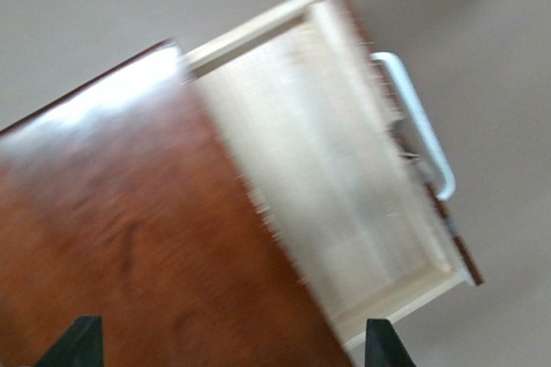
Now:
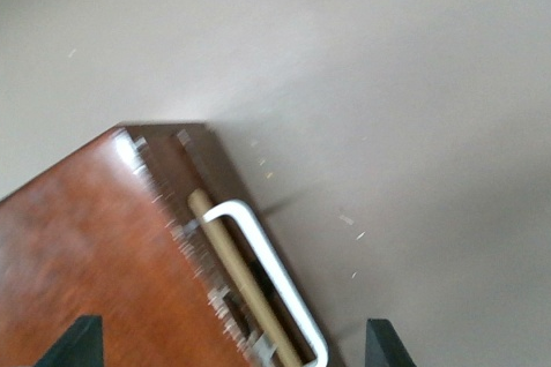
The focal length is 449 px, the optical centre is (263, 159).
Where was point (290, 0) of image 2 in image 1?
out of view
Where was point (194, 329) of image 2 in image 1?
[236, 226]
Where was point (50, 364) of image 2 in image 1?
on the gripper
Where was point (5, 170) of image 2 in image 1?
out of view
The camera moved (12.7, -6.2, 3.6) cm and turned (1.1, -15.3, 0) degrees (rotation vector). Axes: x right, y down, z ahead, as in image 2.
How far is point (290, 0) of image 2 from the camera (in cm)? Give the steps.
In image 1: out of view, so can't triangulate
Depth ≈ 50.0 cm
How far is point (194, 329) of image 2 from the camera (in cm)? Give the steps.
In image 1: (236, 226)
Lens distortion: small
Corrected for the turn = (236, 226) rotated by (-1.1, 15.3, 0) degrees = (357, 236)
Parallax in x = 357 - 194 = 163 px
Pixels from centre = 357 - 263 = 94 px
Depth = (focal length × move right - pixels from centre × move ahead) / parallax = (449 × 12.7 - 94 × 3.6) / 163 = (5702.3 - 338.4) / 163 = 5363.9 / 163 = 32.9 cm
